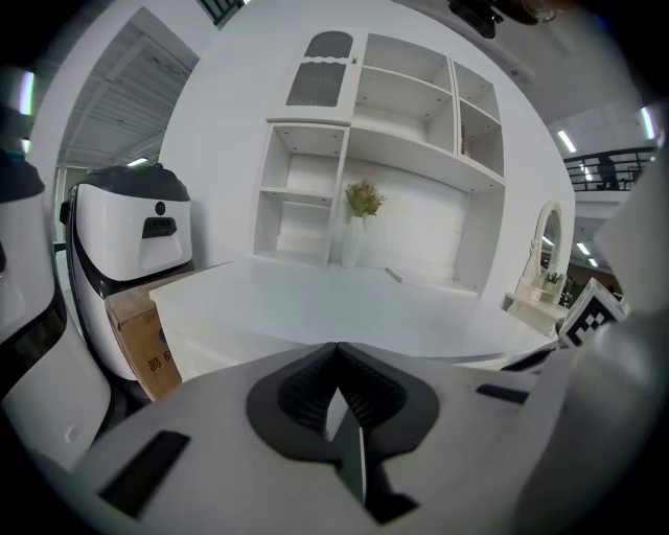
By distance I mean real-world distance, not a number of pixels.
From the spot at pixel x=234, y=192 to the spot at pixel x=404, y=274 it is 932mm.
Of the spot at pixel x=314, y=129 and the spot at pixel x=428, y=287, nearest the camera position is the spot at pixel x=314, y=129.
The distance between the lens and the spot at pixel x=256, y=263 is 483mm.
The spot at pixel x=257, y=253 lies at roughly 557mm from the camera.
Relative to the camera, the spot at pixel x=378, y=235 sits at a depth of 727mm.
